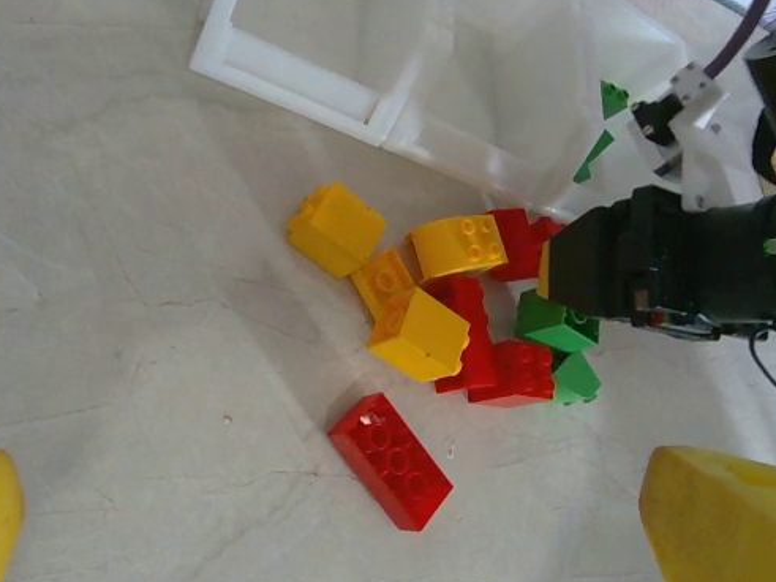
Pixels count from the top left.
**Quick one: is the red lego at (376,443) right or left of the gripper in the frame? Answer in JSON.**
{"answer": "right"}

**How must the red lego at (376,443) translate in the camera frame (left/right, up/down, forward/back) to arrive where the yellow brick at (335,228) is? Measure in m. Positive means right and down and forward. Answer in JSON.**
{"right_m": -0.02, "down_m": -0.11, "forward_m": 0.02}

